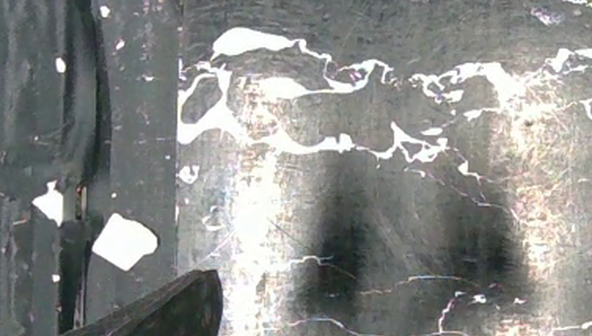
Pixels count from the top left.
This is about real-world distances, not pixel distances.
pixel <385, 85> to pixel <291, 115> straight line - 3.3 centimetres
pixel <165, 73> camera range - 25.1 centimetres
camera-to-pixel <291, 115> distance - 23.2 centimetres
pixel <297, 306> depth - 23.3 centimetres
